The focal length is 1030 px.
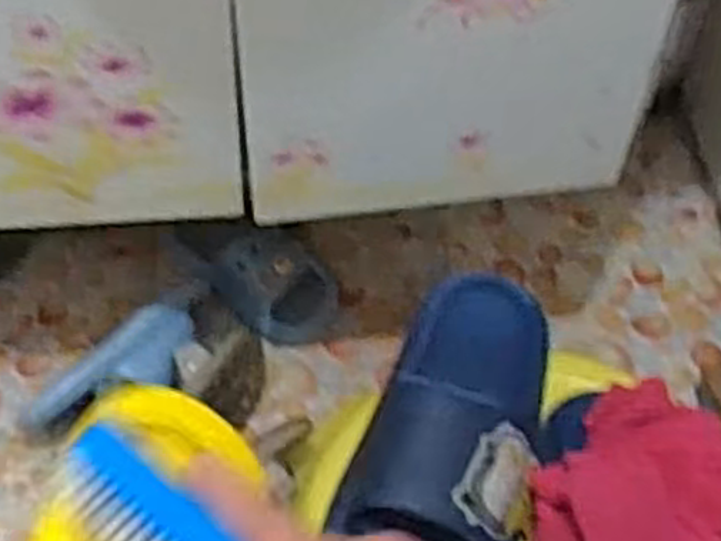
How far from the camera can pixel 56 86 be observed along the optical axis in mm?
630

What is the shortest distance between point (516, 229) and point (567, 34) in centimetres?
44.1

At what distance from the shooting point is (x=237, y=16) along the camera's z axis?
1.964ft

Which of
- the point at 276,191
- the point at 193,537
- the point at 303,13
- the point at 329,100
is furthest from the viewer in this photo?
the point at 276,191

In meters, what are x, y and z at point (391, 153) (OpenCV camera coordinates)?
(0.021, -0.081, 0.710)

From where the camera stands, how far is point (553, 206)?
3.533 ft

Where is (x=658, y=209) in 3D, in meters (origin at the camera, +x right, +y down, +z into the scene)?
(0.302, -0.063, 1.076)

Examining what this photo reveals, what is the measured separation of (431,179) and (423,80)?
10.2cm

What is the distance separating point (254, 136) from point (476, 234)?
0.433 metres

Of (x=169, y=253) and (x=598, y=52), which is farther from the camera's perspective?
(x=169, y=253)

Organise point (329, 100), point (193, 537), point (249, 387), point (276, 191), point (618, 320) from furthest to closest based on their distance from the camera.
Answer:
1. point (618, 320)
2. point (249, 387)
3. point (276, 191)
4. point (329, 100)
5. point (193, 537)

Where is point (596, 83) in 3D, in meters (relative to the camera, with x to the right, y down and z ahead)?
(0.156, -0.125, 0.697)

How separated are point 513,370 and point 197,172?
26.7cm

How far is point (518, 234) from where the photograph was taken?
1073 mm

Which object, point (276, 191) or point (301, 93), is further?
point (276, 191)

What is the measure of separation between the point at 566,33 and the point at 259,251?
0.407 metres

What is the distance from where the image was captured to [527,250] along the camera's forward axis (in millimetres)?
1062

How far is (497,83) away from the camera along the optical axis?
67.4 centimetres

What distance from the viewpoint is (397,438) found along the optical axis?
68.7 centimetres

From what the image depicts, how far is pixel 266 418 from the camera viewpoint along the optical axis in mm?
926

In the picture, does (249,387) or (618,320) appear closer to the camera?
(249,387)

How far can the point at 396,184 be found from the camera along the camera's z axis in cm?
74.0

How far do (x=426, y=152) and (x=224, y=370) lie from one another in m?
0.287
